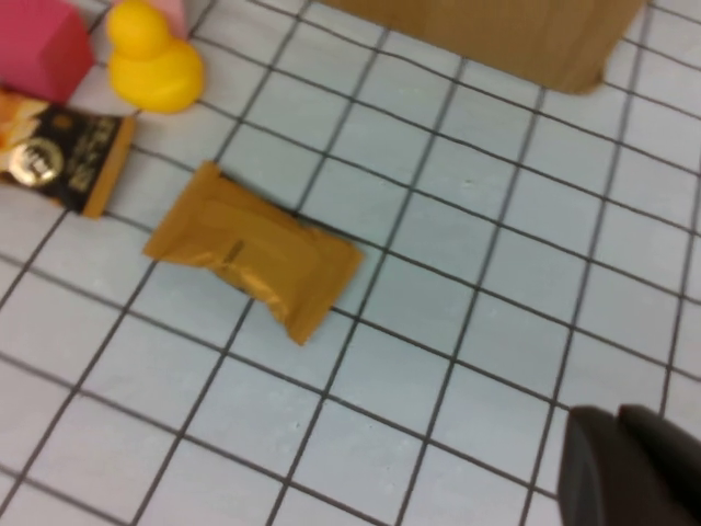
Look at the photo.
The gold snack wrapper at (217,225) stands 23 millimeters high.
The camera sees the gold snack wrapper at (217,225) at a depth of 302 millimeters.
